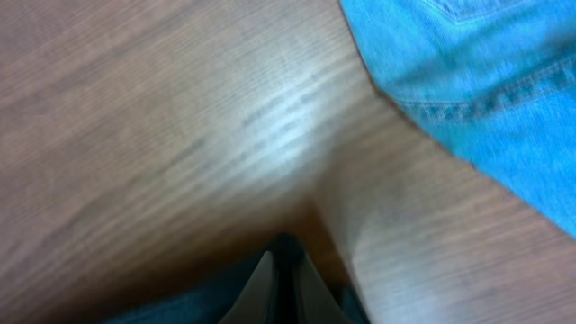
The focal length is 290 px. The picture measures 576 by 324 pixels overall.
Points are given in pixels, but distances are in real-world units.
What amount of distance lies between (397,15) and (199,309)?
246 mm

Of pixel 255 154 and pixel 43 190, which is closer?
pixel 255 154

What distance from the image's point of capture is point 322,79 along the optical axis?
7.74 inches

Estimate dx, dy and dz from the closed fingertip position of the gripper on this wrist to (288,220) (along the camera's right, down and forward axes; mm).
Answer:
(2, 9, 119)

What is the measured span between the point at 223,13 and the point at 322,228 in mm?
165

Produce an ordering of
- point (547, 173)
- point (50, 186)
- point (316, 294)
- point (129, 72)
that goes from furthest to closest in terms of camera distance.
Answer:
point (50, 186) → point (129, 72) → point (547, 173) → point (316, 294)

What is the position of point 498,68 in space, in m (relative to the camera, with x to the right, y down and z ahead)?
(0.110, -0.047, 0.149)

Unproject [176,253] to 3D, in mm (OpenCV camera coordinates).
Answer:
(-86, 73, 230)

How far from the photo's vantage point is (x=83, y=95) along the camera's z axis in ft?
0.729

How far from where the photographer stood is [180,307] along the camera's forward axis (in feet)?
0.750

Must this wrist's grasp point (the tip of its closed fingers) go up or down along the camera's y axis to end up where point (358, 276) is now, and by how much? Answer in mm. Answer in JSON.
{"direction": "down", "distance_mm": 50}

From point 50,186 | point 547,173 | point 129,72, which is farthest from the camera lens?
point 50,186

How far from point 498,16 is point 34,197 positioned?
35.4 centimetres

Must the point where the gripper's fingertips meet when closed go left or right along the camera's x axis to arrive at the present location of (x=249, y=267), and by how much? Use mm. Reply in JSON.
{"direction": "left", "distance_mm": 27}

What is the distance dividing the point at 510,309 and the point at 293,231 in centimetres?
16.0

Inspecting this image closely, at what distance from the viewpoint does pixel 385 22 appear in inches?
6.67

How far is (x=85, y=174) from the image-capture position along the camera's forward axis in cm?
23.1

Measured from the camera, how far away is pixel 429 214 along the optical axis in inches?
7.86

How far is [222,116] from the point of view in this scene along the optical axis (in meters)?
0.209

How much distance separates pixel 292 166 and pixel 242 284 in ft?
0.318

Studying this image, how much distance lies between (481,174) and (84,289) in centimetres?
32.3

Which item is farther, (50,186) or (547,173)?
(50,186)

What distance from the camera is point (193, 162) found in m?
0.218

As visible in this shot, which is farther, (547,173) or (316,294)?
(547,173)

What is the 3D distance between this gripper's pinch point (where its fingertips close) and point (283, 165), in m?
0.118

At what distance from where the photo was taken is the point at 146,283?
0.781 feet

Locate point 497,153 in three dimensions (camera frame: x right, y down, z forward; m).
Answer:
(0.130, -0.005, 0.178)
